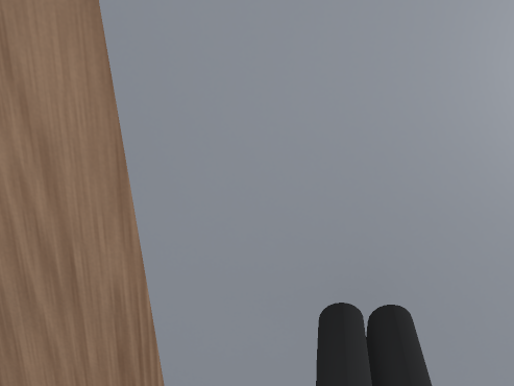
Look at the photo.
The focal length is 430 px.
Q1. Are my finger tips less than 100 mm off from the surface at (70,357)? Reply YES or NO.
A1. YES.

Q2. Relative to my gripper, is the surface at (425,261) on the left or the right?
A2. Right.

